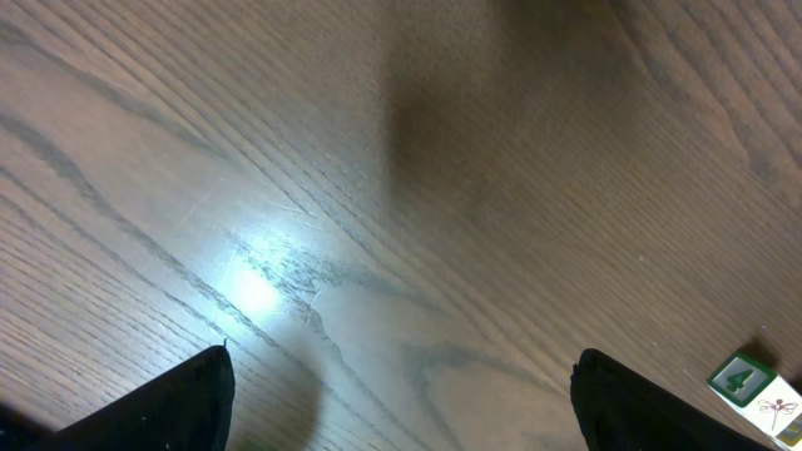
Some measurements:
Does the end effector need a leftward or rightward shift to align with the dragonfly block?

right

How far must you still advance to be level with the dragonfly block (centimeters)?

10.9

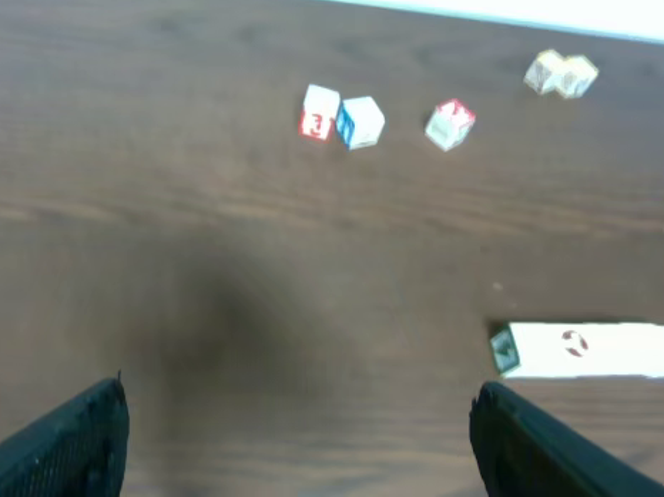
Does the end effector need a leftward or rightward shift to align with the whitish block @ (543, 349)?

right

How far must you still advance to be level with the whitish block @ (543, 349) (centimeters)?

17.5

